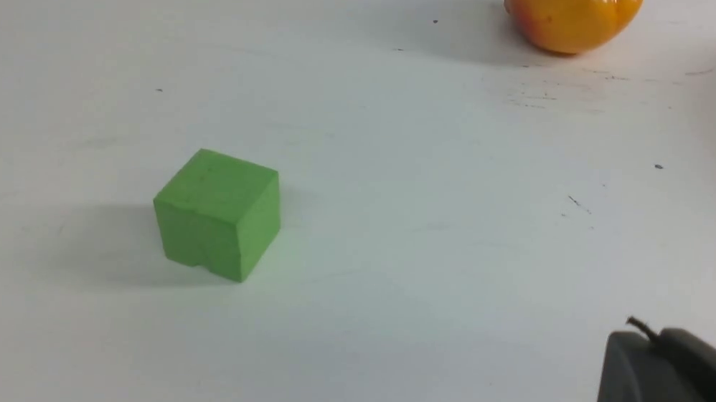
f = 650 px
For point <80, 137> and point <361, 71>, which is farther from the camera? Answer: point <361, 71>
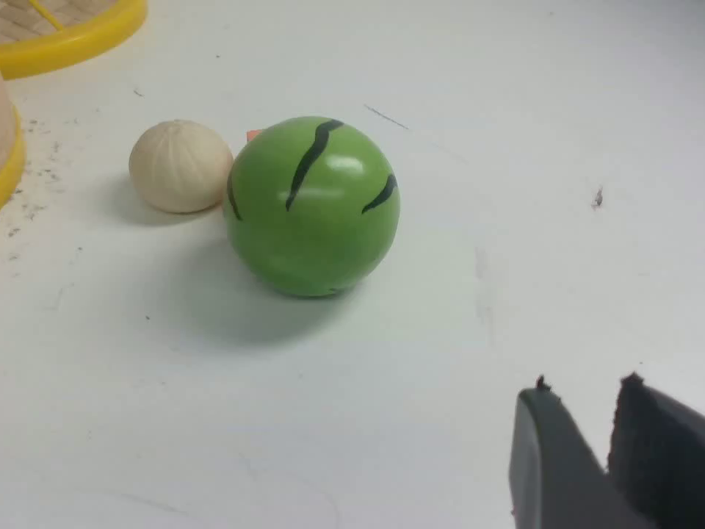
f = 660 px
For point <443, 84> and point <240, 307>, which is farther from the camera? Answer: point <443, 84>
